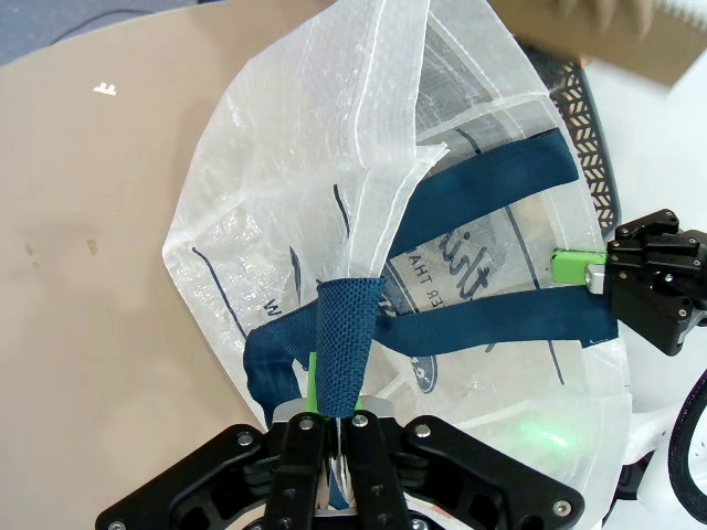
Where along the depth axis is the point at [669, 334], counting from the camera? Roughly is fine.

Roughly 178 mm.

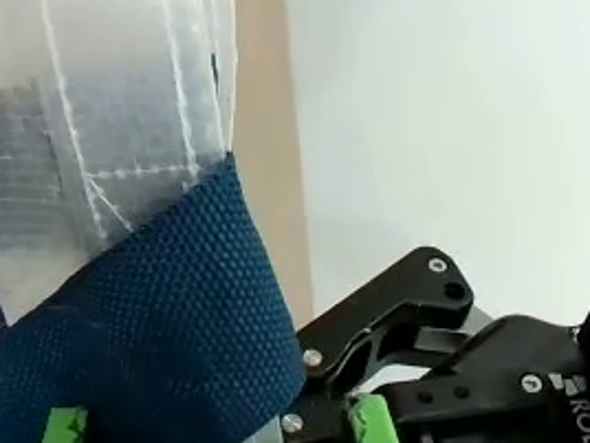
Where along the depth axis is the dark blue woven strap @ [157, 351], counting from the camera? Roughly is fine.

Roughly 130 mm.

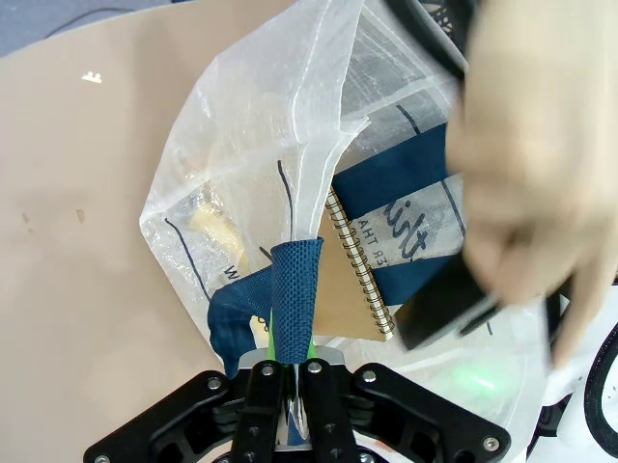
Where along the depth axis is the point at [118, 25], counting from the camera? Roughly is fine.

Roughly 283 mm.

